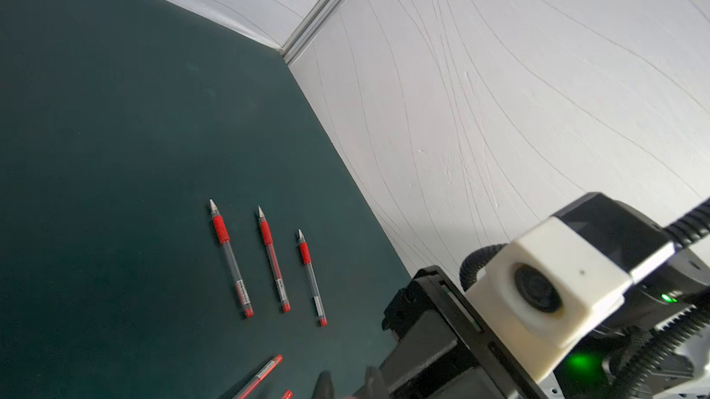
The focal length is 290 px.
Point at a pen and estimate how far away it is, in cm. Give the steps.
Position in the image: (215, 213)
Edges: (210, 199), (250, 316)
Apparent size = √((250 - 210)² + (316 - 199)²) = 124 px
True size ≈ 13.4 cm
Distance = focal length × true size / apparent size = 290 × 13.4 / 124 = 31.3 cm
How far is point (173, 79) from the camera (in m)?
0.40
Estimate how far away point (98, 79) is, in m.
0.32
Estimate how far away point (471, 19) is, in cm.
59.2
